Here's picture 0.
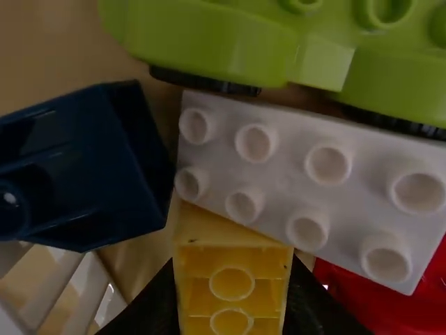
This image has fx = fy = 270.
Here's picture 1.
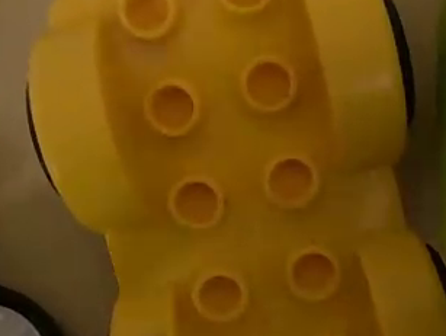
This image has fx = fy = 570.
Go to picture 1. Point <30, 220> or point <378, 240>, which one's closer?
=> point <378, 240>
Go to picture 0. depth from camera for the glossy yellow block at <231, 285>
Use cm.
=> 7.3
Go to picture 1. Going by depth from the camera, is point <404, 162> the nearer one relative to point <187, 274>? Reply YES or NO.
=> NO
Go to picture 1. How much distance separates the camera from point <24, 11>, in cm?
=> 12.1
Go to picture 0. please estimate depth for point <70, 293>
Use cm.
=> 12.9
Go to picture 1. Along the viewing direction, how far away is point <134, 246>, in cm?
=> 9.3
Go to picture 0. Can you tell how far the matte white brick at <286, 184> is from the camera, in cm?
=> 6.0
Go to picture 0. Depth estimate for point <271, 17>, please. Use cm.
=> 5.3
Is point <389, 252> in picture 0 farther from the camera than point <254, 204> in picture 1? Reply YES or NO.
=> NO
